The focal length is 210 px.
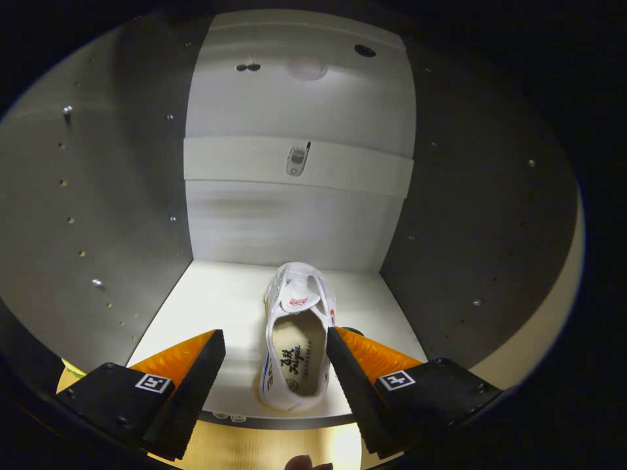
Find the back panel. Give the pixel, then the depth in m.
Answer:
(298,222), 0.327 m

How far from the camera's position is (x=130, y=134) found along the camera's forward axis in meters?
0.123

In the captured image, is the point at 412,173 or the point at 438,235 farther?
the point at 412,173

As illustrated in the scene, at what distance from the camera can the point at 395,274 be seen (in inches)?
13.06

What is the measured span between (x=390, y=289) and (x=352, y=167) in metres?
0.231

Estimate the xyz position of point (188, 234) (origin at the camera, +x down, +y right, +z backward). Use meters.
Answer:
(-0.003, -0.200, -0.304)

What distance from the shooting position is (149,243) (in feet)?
0.622

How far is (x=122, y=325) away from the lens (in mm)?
125

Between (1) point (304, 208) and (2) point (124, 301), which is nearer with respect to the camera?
(2) point (124, 301)

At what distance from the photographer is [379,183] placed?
314 millimetres

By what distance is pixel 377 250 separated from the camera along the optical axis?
0.367 metres

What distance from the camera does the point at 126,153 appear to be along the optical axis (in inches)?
5.01

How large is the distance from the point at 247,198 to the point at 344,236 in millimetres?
167

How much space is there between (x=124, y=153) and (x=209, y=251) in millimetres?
238

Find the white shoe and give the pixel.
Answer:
(296, 337)

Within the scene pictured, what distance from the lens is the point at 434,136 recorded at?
0.235 m

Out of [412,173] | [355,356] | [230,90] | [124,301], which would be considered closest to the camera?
[355,356]

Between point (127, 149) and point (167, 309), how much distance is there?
213 millimetres

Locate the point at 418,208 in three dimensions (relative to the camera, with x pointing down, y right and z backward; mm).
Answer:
(-45, 157, -289)
